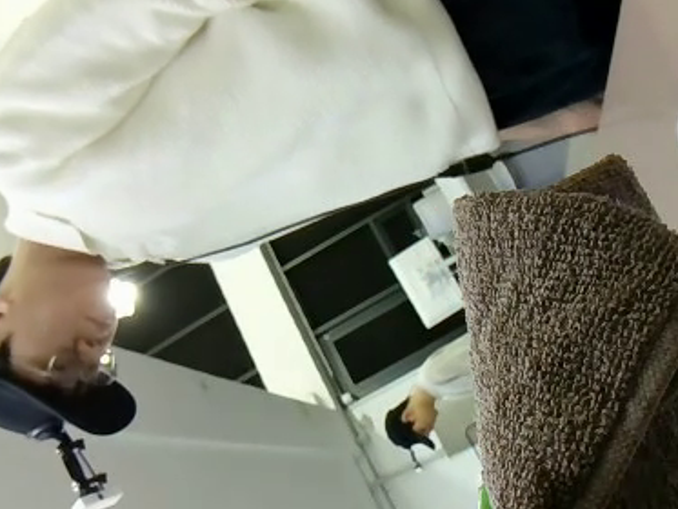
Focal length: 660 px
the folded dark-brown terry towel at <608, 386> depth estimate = 4.4 in.
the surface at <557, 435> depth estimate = 4.4 in.
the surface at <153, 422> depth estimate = 125.5 in.
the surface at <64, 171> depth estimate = 23.1 in.
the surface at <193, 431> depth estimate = 137.1 in.
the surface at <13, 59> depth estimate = 20.5 in.
